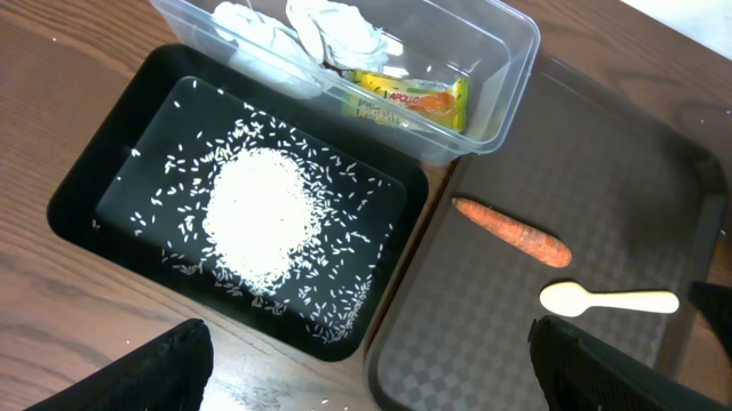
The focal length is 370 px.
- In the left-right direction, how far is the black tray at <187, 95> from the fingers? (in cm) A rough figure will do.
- Left by 17 cm.
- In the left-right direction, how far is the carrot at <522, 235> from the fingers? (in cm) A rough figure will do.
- Right by 16 cm.
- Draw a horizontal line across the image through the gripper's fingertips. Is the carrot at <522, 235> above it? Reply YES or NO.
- YES.
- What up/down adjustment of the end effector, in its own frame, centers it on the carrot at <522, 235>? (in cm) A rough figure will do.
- Down by 12 cm.
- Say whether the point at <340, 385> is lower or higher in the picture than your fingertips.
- Lower.
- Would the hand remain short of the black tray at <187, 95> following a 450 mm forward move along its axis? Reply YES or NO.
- NO.
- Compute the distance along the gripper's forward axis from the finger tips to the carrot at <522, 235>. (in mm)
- 255 mm.
